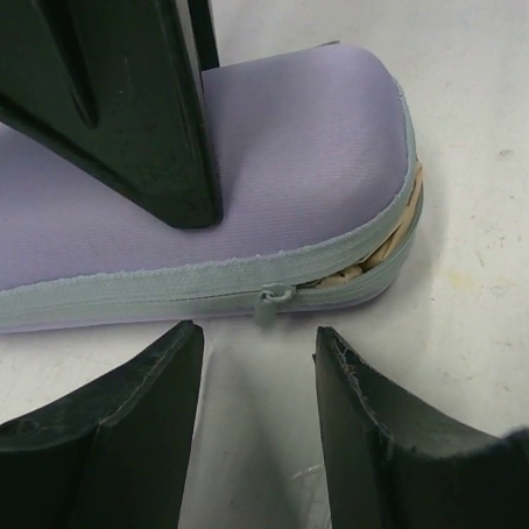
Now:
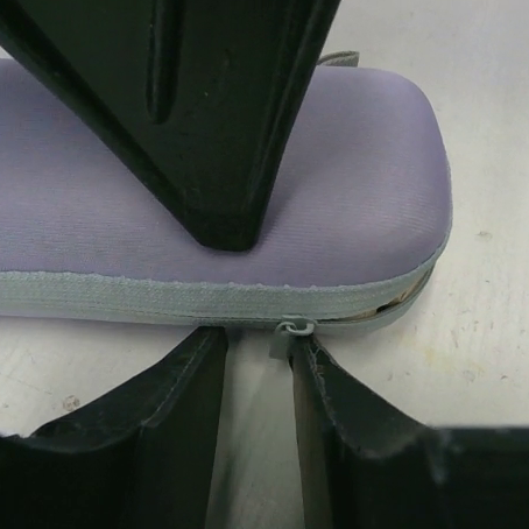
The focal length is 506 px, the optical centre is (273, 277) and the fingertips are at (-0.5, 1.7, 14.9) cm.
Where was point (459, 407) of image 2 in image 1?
[490, 322]
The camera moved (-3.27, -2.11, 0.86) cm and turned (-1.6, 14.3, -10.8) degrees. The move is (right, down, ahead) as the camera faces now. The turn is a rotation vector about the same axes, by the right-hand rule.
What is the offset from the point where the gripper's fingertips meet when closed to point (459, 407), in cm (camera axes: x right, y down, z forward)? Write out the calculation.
In image 1: (490, 322)
Lens distortion: small
Corrected for the turn = (490, 322) rotated by (1.6, -14.3, 10.8) degrees = (343, 331)
Parallax in x = 343 − 459 = -116 px
Pixels from centre = 343 − 273 = 70 px
Depth = (focal length × move right − pixels from centre × move ahead) ÷ parallax = (506 × (-3.27) − 70 × 0.86) ÷ (-116) = (-1654.62 − 60.2) ÷ (-116) = -1714.82 ÷ (-116) = 14.8 cm
Right of the camera = (x − centre x) × depth ÷ focal length = (459 − 273) × 14.8 ÷ 506 = 5.4 cm
Down from the camera = (y − centre y) × depth ÷ focal length = (407 − 277) × 14.8 ÷ 506 = 3.8 cm
From the fingertips = (right, down, depth) − fingertips = (5.4, 3.8, 14.8) − (-0.5, 1.7, 14.9) = (5.9, 2.1, -0.1) cm
Would the fingertips close on that exact spot? no
